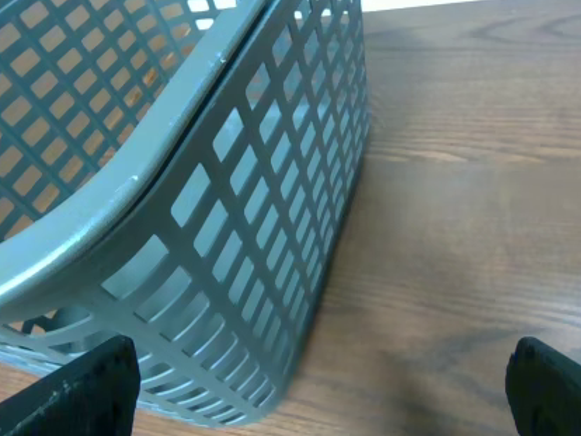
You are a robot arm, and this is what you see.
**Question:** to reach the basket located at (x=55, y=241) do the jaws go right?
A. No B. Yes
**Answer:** A.

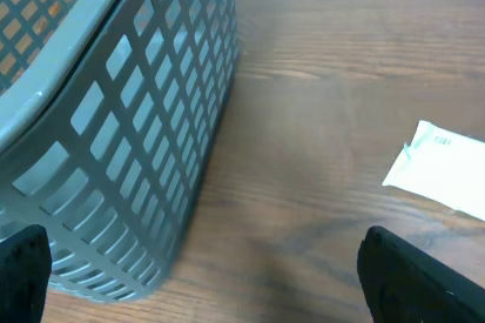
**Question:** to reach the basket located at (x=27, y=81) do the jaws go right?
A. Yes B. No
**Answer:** B.

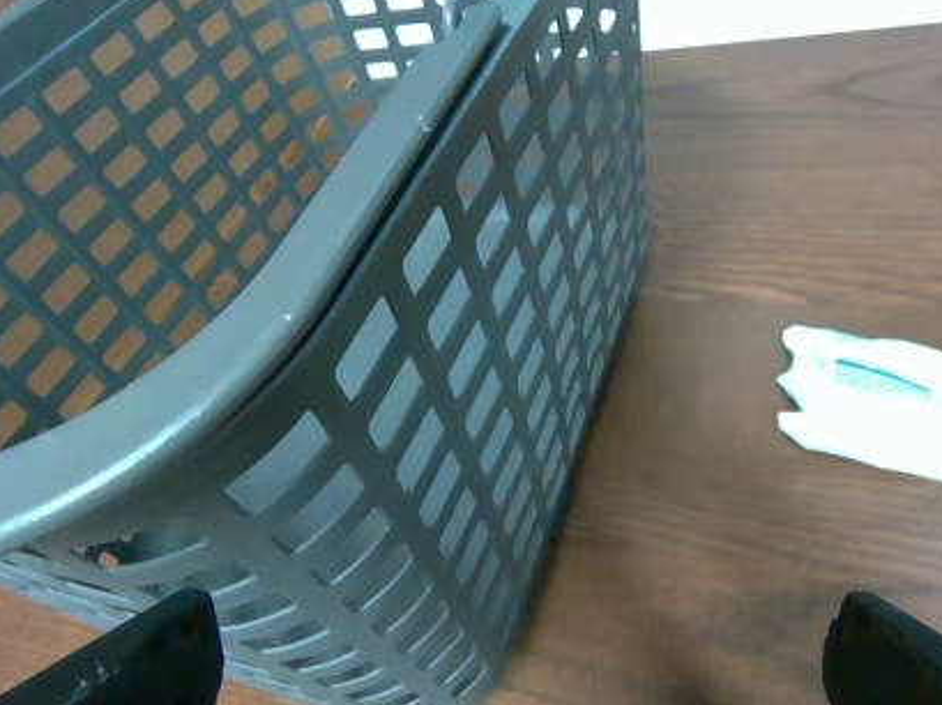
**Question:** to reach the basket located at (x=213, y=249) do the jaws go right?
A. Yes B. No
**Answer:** B.

